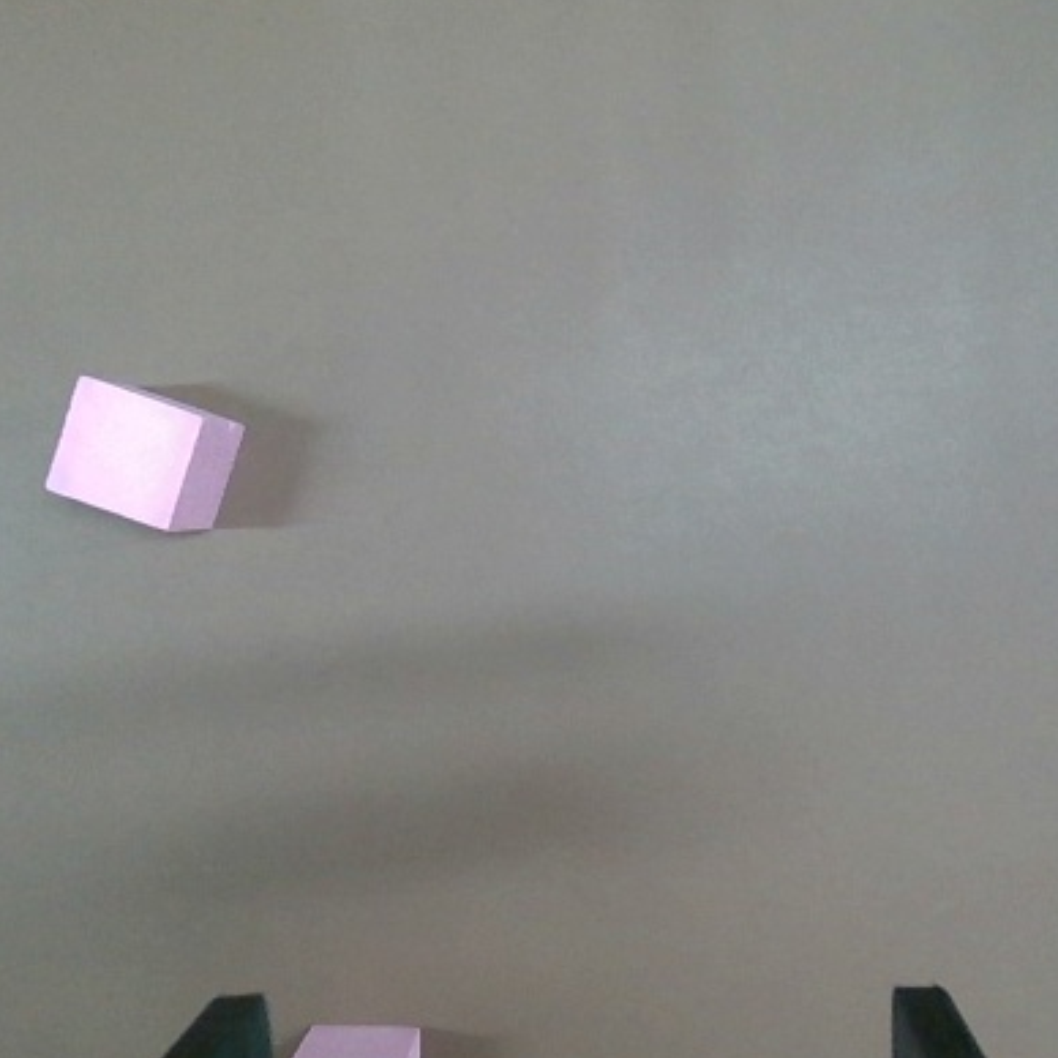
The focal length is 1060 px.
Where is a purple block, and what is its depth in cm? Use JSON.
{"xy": [148, 459], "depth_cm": 50.8}
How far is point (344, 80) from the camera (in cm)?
54.8
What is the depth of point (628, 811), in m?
0.593
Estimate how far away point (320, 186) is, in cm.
55.4
